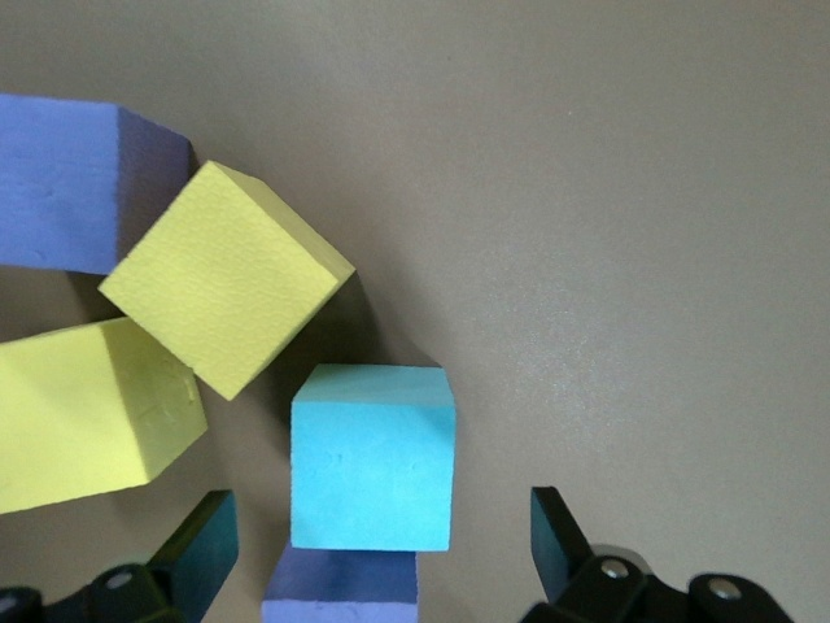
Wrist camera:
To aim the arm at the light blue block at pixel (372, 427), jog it 0.006 metres left and 0.015 metres up.
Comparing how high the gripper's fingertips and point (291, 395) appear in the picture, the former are lower.
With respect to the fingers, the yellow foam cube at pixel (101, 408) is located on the left.
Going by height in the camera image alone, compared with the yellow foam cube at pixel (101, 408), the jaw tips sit lower.
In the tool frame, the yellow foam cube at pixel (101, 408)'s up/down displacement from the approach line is 0.023 metres up.
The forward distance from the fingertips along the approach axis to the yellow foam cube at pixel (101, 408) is 0.023 metres.
